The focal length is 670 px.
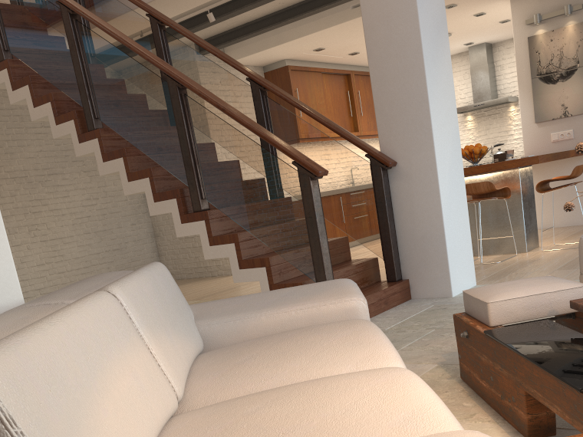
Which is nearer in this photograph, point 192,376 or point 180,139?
point 192,376

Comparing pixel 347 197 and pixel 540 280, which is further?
pixel 347 197

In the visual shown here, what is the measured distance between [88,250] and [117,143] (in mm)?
4096

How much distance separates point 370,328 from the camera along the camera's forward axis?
2257mm

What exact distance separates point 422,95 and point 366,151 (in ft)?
1.83

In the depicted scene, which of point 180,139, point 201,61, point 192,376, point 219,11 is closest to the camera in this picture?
point 192,376

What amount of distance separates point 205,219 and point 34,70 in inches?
87.3

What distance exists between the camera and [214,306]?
2.89 m

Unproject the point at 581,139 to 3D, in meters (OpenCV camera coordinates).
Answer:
(3.50, -0.94, 8.25)

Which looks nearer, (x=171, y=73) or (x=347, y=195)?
(x=171, y=73)

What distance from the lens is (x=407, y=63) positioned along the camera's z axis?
4.96 meters

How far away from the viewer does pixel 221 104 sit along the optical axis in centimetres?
476

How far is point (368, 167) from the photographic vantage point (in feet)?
17.0

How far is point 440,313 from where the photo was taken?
4.40 metres

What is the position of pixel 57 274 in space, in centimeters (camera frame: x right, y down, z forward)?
(-308, 74, 896)

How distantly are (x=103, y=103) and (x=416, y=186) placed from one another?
99.1 inches

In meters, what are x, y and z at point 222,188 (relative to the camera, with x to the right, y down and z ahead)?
(-0.49, -0.20, 4.91)

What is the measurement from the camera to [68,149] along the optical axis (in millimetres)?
9395

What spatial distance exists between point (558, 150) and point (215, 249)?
5283 mm

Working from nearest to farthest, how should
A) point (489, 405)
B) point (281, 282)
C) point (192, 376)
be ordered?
point (192, 376) < point (489, 405) < point (281, 282)

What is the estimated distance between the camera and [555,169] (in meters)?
8.47

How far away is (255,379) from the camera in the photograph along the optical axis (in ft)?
6.43

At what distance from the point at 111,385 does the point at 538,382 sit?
126cm
